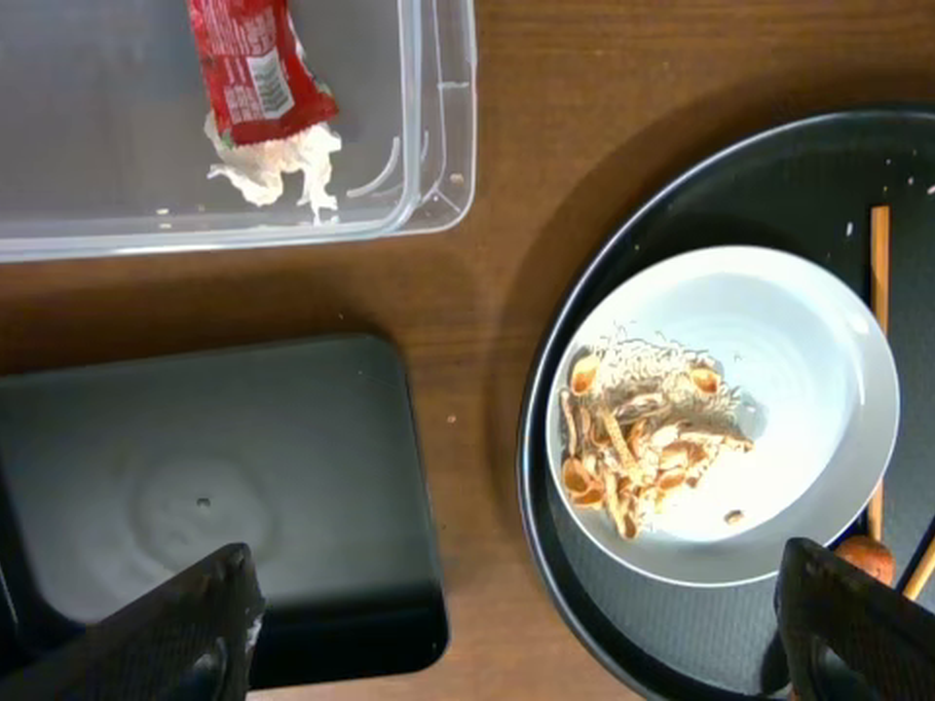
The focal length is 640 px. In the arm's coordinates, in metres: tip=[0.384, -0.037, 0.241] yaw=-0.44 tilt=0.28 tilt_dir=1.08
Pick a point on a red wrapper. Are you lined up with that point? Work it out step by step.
Red wrapper: pixel (252, 80)
Going straight down, the gripper lands at: (514, 335)
Offset right in the picture ≈ -0.118 m
Offset up in the picture ≈ 0.118 m
Picture right, in the arm's axes = (cos(yaw), sin(yaw)) = (cos(-0.44), sin(-0.44)) = (0.905, -0.426)
Picture up, in the arm's axes = (-sin(yaw), cos(yaw)) = (0.426, 0.905)
Move = offset right · picture right + offset up · picture up = -0.118 · (0.905, -0.426) + 0.118 · (0.426, 0.905) = (-0.057, 0.157) m
Target = tip + move = (0.384, -0.037) + (-0.057, 0.157) = (0.327, 0.120) m
Distance to move = √((-0.057)² + 0.157²) = 0.167 m
Lined up (within 0.02 m)? 0.167 ≥ 0.02, so no
